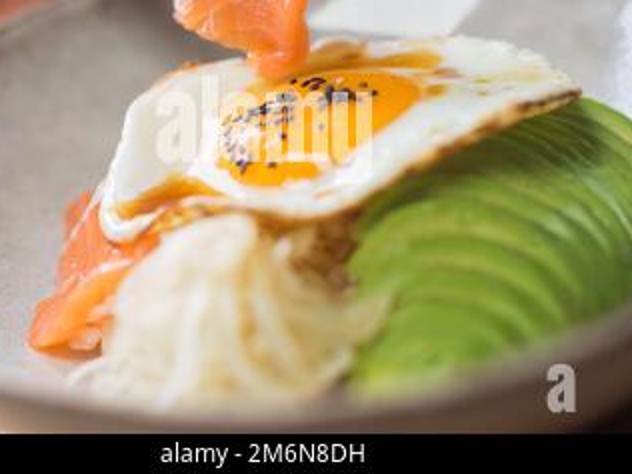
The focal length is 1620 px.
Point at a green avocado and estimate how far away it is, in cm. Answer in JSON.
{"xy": [509, 243], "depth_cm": 32.1}
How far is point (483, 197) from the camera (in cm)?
33.2
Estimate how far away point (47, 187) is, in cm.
43.0
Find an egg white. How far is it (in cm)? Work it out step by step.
Pixel: (369, 169)
Endpoints: (109, 173), (573, 85)
Size in pixels = √((573 - 109)² + (173 - 85)²) = 472 px
Actual size ≈ 10.4 cm
Distance from the camera = focal length · actual size / size in pixels = 1620 · 10.4 / 472 = 35.7 cm
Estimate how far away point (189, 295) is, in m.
0.32
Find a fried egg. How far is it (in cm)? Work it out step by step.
Pixel: (317, 129)
Endpoints: (109, 177), (561, 73)
Size in pixels = √((561 - 109)² + (177 - 73)²) = 464 px
Actual size ≈ 10.3 cm
Distance from the camera = focal length · actual size / size in pixels = 1620 · 10.3 / 464 = 36.0 cm
